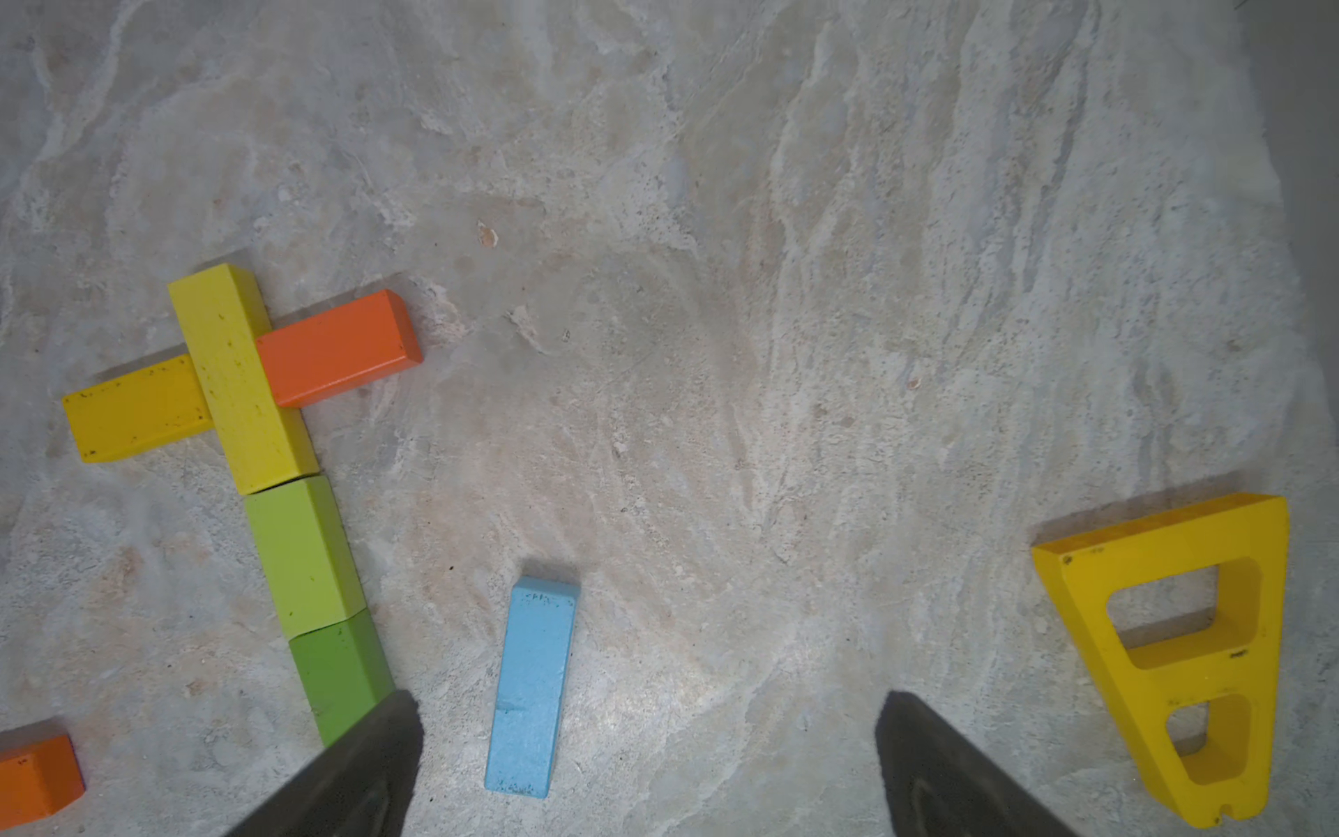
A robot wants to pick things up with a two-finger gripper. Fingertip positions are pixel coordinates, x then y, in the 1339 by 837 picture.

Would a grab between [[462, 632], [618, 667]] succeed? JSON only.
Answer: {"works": true}

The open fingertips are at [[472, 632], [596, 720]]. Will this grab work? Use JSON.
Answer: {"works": true}

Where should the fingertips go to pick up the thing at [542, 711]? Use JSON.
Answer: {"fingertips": [[481, 670], [591, 690]]}

